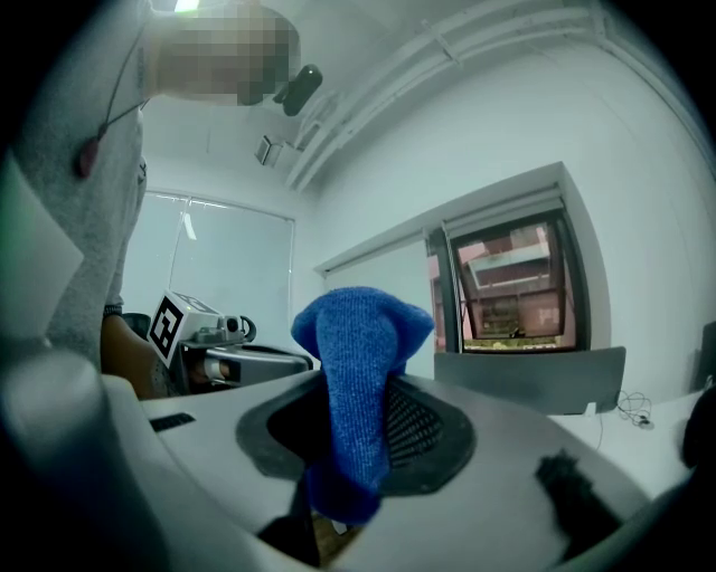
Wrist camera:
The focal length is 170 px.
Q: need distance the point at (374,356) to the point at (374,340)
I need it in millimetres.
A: 9 mm.
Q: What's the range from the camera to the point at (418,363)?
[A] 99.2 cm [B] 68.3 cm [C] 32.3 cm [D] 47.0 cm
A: [A]
